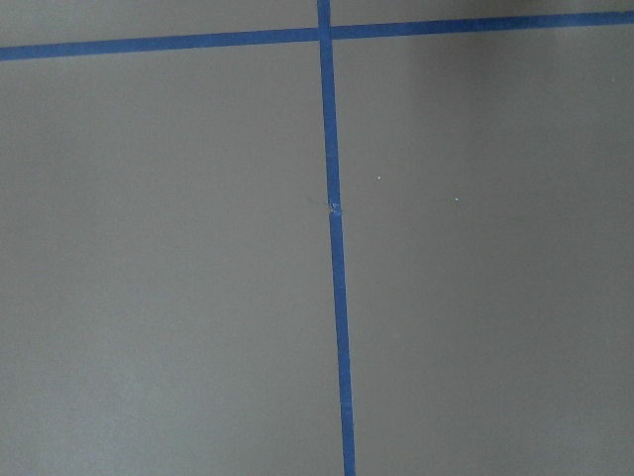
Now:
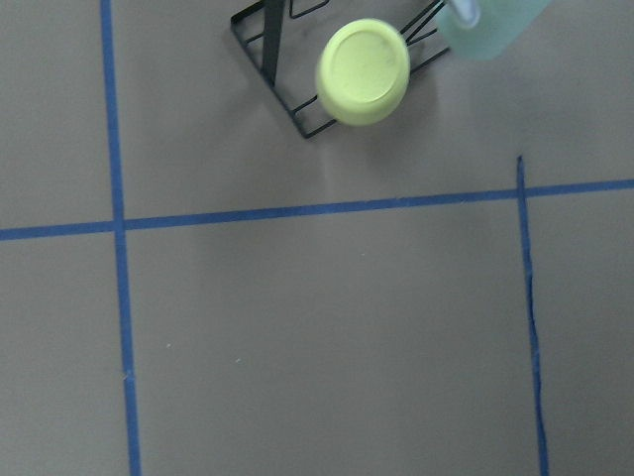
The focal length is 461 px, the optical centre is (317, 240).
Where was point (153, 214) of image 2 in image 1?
[364, 21]
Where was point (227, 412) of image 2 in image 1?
[439, 257]
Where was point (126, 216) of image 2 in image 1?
[333, 23]
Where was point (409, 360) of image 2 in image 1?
out of view
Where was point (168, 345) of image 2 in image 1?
[377, 178]
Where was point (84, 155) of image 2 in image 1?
out of view
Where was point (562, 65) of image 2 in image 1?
out of view
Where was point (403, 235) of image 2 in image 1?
out of view
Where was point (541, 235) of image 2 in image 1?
out of view
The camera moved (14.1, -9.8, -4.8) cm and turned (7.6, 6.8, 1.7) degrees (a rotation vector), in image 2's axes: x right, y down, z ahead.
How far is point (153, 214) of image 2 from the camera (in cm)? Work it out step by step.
Same point in image 1: (364, 21)
Lens distortion: small
Without the rotation = (364, 21) rotated by (-7.6, -6.8, -1.7) degrees = (303, 92)
Parallax in x = 303 - 153 = 150 px
Pixels from centre = 303 - 317 = -14 px
Depth = (focal length · move right - pixels from centre · move ahead) / parallax = (461 · 14.1 - (-14) · (-4.8)) / 150 = (6500.1 - 67.2) / 150 = 6432.9 / 150 = 42.9 cm
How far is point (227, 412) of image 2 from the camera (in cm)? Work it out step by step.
Same point in image 1: (439, 257)
Lens distortion: small
Without the rotation = (439, 257) rotated by (-7.6, -6.8, -1.7) degrees = (384, 315)
Parallax in x = 384 - 227 = 157 px
Pixels from centre = 384 - 317 = 67 px
Depth = (focal length · move right - pixels from centre · move ahead) / parallax = (461 · 14.1 - 67 · (-4.8)) / 157 = (6500.1 - (-321.6)) / 157 = 6821.7 / 157 = 43.5 cm
